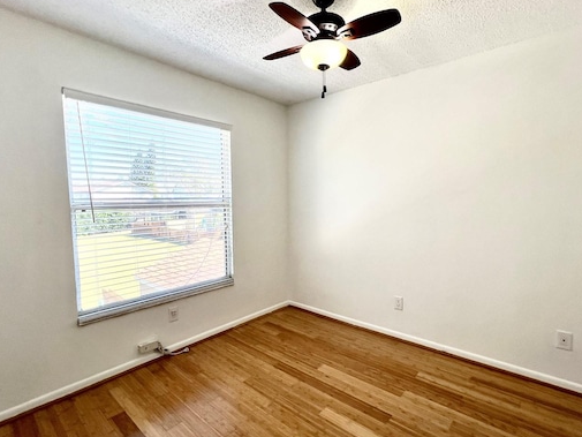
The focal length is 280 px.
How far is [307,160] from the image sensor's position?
333 centimetres

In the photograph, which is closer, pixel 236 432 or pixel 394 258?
pixel 236 432

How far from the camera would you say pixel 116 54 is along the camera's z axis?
7.11ft

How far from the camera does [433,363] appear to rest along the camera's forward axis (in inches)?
88.6

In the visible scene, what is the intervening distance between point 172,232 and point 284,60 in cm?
173

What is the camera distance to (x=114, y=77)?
7.07 ft

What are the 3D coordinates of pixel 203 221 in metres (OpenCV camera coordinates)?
(-0.84, 0.04, 2.77)

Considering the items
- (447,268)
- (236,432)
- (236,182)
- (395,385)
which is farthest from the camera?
(236,182)

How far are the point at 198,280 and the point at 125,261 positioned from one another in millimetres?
703

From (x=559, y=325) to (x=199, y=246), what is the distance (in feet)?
9.55

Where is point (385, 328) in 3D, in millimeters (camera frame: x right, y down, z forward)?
(947, 1090, 2767)

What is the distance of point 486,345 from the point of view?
2.19m

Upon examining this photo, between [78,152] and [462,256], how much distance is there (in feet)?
9.82

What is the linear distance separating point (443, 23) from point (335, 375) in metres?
2.56

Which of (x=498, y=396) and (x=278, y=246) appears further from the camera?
(x=278, y=246)

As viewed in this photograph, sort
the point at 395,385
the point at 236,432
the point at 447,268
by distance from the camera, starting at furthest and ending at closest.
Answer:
the point at 447,268 → the point at 395,385 → the point at 236,432

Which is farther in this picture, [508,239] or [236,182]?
[236,182]

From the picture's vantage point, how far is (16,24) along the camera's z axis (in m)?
1.78

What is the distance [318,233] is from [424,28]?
6.83ft

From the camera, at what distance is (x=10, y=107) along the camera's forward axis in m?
1.77

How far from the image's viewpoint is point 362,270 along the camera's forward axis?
291 centimetres

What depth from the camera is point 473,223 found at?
223 centimetres

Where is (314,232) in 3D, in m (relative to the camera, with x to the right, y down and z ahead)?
(0.28, 0.16, 3.31)
